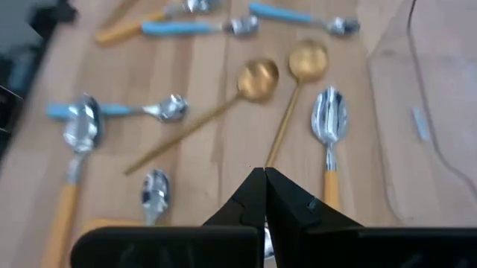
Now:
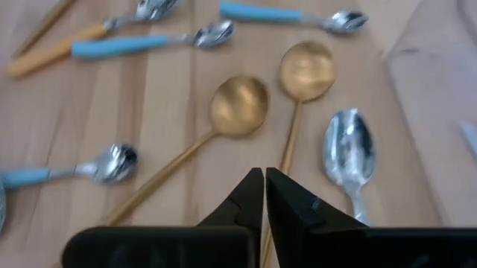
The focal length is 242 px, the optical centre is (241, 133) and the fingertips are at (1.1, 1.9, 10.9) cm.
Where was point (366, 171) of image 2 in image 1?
[339, 132]
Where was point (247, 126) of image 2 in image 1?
[261, 94]
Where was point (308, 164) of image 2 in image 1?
[300, 124]
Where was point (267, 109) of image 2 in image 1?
[277, 84]
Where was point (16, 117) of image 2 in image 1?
[103, 71]
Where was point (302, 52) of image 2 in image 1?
[307, 46]
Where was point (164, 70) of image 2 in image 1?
[206, 48]
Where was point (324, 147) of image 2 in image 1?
[313, 113]
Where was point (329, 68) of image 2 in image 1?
[324, 59]
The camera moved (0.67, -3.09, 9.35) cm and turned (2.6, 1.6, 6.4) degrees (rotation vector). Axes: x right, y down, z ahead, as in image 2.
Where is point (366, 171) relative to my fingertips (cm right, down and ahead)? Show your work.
Match in image 1: (339, 132)
Lens distortion: small
Without the rotation = (339, 132) rotated by (-2.6, -1.6, -6.4) degrees = (331, 132)
Shift in y = 132 − 171 = -39 px
Pixels from centre = 132 − 133 = -1 px
Depth = (focal length × move down − pixels from centre × move ahead) / shift = (242 × (-3.09) − (-1) × 9.35) / (-39) = (-747.78 − (-9.35)) / (-39) = -738.43 / (-39) = 18.9 cm
Right of the camera = (x − centre x) × depth / focal length = (366 − 241) × 18.9 / 242 = 9.8 cm
Down from the camera = (y − centre y) × depth / focal length = (171 − 133) × 18.9 / 242 = 3.0 cm
From the fingertips = (right, down, depth) − fingertips = (9.8, 3.0, 18.9) − (1.1, 1.9, 10.9) = (8.7, 1.1, 8.0) cm
Between the fingers? no
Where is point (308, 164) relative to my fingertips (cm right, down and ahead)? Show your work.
Match in image 1: (300, 124)
Lens distortion: small
Without the rotation = (300, 124) rotated by (-2.6, -1.6, -6.4) degrees = (292, 129)
Shift in y = 129 − 164 = -35 px
Pixels from centre = 129 − 133 = -4 px
Depth = (focal length × move down − pixels from centre × move ahead) / shift = (242 × (-3.09) − (-4) × 9.35) / (-35) = (-747.78 − (-37.4)) / (-35) = -710.38 / (-35) = 20.3 cm
Right of the camera = (x − centre x) × depth / focal length = (308 − 241) × 20.3 / 242 = 5.6 cm
Down from the camera = (y − centre y) × depth / focal length = (164 − 133) × 20.3 / 242 = 2.6 cm
From the fingertips = (right, down, depth) − fingertips = (5.6, 2.6, 20.3) − (1.1, 1.9, 10.9) = (4.5, 0.7, 9.4) cm
Between the fingers? no
